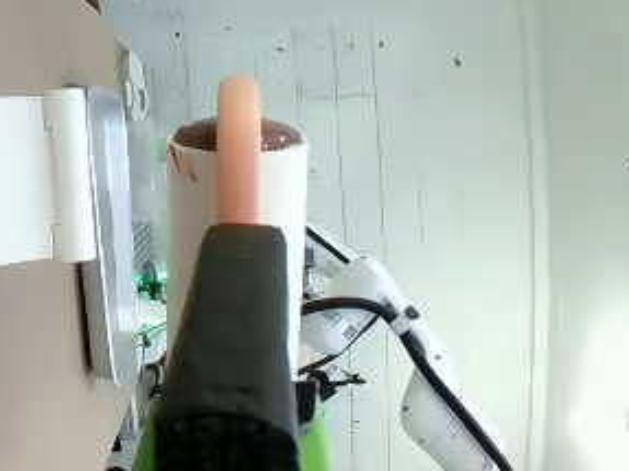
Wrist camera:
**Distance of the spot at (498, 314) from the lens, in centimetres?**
That's 398 centimetres.

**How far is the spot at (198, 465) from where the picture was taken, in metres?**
Maybe 0.10 metres.

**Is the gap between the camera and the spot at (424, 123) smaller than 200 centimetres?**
no

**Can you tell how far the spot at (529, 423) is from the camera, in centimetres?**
Maybe 406 centimetres.

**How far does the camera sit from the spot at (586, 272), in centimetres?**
The depth is 345 centimetres.

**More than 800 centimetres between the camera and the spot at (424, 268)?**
no

